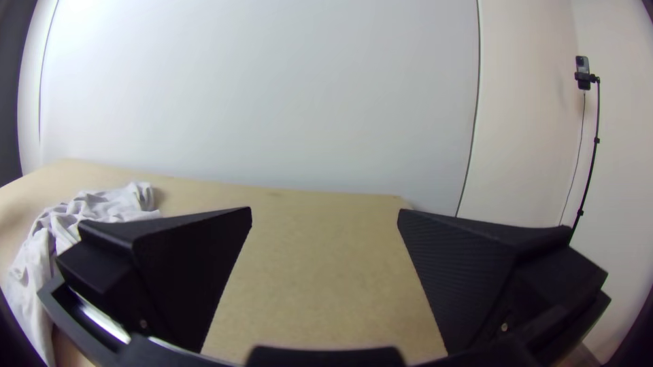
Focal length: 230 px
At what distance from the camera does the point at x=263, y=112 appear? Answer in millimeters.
About 553 mm
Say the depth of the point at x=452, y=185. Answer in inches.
About 26.1 in
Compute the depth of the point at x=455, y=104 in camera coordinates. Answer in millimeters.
About 604 mm
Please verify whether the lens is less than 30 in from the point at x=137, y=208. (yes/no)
Yes
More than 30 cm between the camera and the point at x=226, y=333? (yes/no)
No
